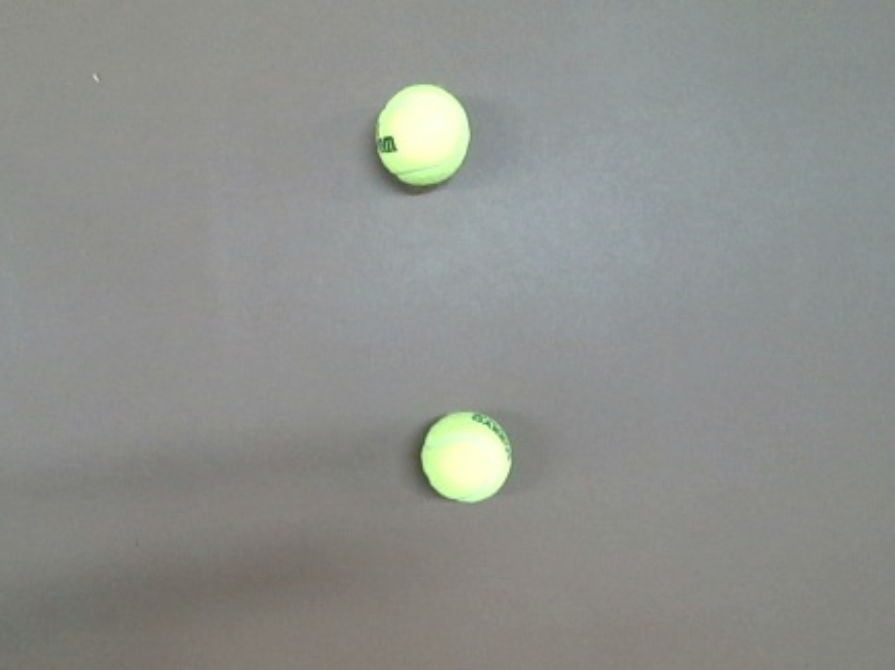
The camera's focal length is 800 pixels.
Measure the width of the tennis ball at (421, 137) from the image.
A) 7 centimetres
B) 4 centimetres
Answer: A
